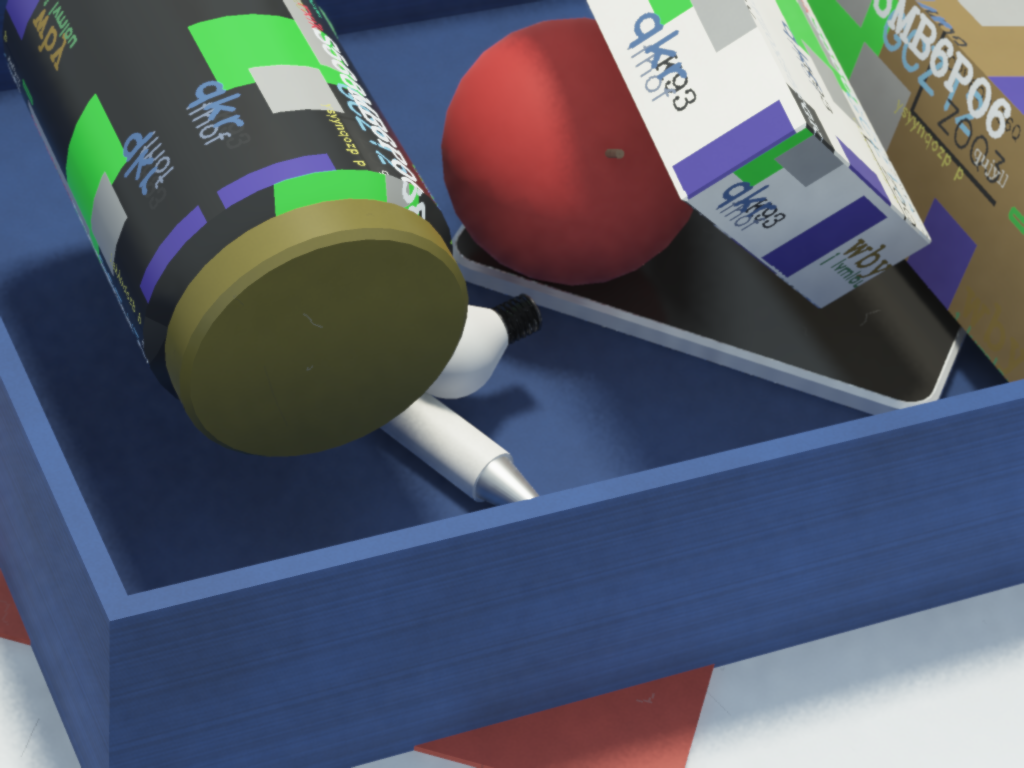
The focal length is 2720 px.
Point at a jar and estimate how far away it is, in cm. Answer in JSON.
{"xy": [245, 211], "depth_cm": 65.6}
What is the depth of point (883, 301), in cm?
82.0
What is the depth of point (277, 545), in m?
0.729
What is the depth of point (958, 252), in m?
0.801
